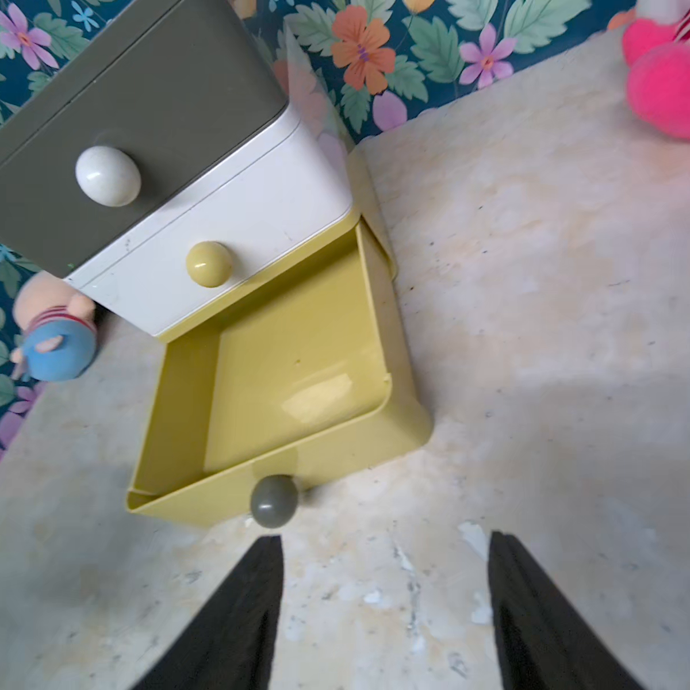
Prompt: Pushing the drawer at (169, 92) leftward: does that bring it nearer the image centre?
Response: No

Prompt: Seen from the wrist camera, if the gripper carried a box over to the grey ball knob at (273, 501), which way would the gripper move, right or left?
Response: Left

